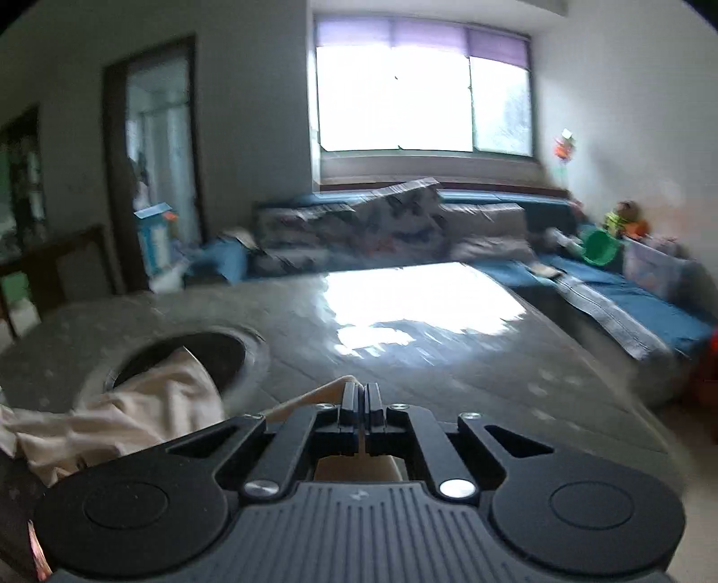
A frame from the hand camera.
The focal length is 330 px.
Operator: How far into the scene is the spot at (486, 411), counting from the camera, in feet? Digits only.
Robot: 1.1
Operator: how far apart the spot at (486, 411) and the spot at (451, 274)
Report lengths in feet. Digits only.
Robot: 1.5
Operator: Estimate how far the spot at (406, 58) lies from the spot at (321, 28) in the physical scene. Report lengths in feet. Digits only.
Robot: 2.6
